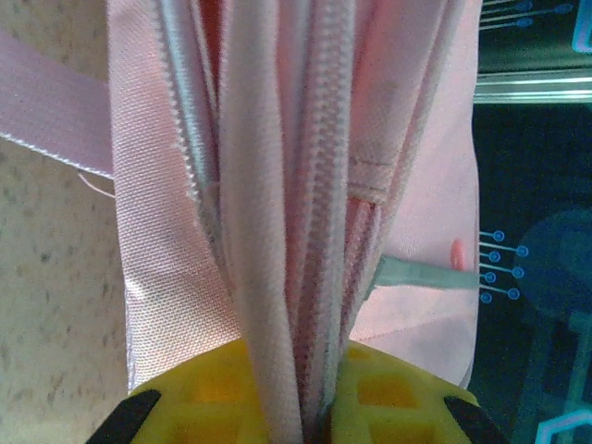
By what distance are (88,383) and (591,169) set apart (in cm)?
69.9

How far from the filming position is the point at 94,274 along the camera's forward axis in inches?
5.73

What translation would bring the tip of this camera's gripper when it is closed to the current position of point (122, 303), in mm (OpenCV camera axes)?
(-78, 2, 65)

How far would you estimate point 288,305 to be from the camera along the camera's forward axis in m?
0.06

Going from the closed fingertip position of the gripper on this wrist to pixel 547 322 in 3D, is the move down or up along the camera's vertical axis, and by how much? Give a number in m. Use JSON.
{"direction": "down", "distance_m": 0.129}

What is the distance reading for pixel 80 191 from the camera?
0.444ft

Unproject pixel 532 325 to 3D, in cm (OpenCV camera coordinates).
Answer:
(39.0, 17.1, 58.8)

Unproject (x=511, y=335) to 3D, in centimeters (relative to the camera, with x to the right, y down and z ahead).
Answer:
(36.5, 19.2, 60.2)

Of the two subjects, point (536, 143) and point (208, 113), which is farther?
point (536, 143)

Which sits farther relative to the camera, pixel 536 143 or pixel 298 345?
pixel 536 143

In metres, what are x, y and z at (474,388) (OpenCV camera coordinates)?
(0.315, 0.295, 0.628)

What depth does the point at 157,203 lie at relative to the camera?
0.260ft

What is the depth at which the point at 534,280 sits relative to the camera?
589 mm

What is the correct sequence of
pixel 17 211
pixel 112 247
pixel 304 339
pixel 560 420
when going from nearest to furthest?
pixel 304 339 < pixel 17 211 < pixel 112 247 < pixel 560 420

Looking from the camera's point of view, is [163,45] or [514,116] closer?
[163,45]

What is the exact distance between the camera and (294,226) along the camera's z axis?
6.3 centimetres

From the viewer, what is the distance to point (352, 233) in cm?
7.1

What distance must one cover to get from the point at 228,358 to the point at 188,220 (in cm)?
3.0

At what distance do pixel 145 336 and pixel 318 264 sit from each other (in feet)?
0.17

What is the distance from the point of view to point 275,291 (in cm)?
6.0

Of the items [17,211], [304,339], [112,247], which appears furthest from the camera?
[112,247]

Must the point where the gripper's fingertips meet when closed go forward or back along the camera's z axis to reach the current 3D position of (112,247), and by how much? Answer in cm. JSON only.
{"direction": "forward", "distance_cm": 5.7}

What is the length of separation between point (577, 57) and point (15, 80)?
2.193 ft

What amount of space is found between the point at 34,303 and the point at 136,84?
0.10 meters

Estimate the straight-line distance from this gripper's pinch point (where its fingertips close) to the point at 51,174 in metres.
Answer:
0.11

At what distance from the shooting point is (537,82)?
57.5 cm

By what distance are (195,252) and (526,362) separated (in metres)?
0.69
